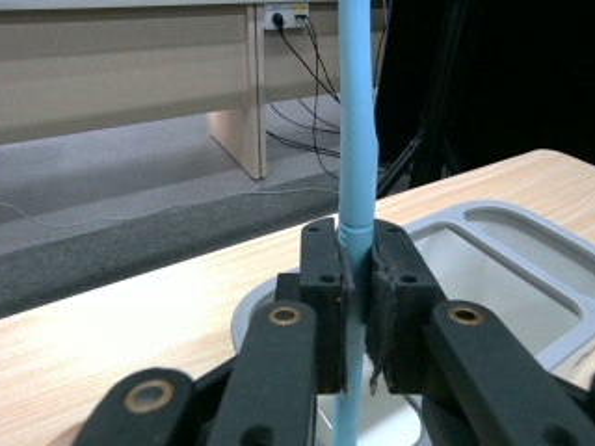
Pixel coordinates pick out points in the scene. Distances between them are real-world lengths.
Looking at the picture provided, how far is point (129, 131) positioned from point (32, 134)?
3.093 feet

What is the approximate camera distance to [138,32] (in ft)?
3.969

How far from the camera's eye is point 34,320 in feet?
0.915

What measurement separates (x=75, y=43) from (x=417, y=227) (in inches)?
50.56

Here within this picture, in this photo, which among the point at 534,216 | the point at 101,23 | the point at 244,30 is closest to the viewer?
the point at 534,216

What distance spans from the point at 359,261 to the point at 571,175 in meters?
0.485

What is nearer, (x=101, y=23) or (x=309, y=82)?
(x=101, y=23)

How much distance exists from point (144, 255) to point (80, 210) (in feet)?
1.294

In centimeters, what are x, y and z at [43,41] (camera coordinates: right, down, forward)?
(-68.2, -48.9, 111.6)

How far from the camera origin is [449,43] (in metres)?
1.192

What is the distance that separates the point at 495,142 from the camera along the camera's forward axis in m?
1.203

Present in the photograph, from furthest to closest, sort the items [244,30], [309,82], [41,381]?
[309,82]
[244,30]
[41,381]

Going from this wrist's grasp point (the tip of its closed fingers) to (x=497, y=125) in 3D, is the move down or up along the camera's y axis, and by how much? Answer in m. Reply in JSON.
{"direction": "up", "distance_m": 0.301}

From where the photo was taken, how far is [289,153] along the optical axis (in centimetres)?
194.9

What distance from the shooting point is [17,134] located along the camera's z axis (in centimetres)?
122.4

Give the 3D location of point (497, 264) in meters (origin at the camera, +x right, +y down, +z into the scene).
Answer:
(0.083, 0.017, 0.163)

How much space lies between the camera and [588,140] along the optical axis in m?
0.936

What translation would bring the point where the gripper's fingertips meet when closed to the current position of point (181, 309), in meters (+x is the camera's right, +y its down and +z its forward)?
(-0.096, 0.053, 0.174)

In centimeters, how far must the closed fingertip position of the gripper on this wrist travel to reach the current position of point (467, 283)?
9.9

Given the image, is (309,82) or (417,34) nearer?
(417,34)

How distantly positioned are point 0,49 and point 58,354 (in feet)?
3.817

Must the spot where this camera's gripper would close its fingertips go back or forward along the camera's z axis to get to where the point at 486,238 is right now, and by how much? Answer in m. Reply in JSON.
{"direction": "forward", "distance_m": 0.055}

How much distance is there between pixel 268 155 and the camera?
76.05 inches

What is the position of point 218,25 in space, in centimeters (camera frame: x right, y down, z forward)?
(-25.2, -63.7, 130.8)

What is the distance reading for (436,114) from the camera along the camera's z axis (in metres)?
1.311

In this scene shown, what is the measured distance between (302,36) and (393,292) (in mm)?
1540

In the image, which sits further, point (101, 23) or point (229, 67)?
point (229, 67)
